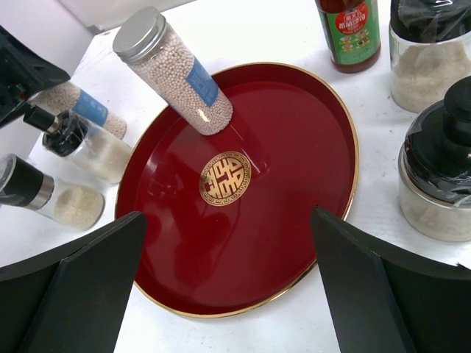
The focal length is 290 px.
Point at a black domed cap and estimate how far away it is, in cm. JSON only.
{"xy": [457, 102], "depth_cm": 12.5}
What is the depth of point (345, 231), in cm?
10.5
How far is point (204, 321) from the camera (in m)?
0.28
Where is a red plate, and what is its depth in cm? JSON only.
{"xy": [226, 198], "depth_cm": 32.7}
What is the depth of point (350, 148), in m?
0.27
